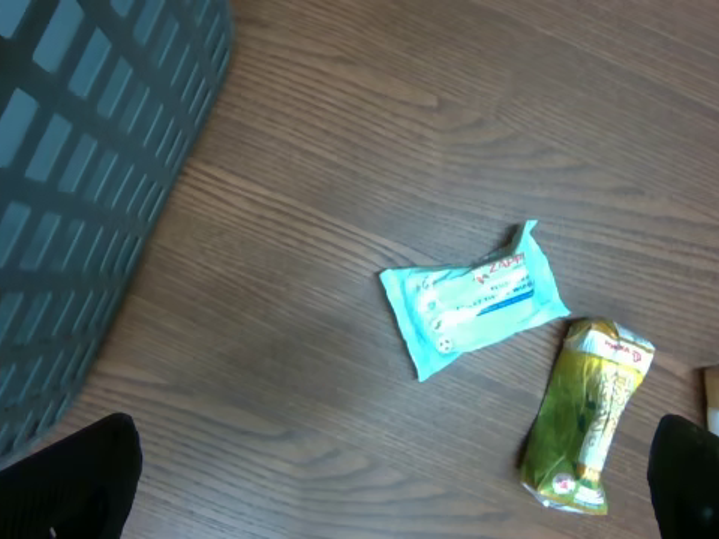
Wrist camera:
Q: In order to align with the teal packet, should the arm translate left or right?
A: right
Q: Report the distance the teal packet lies ahead of the fingertips along the gripper's heading. Measure in cm. Number only.
A: 23.2
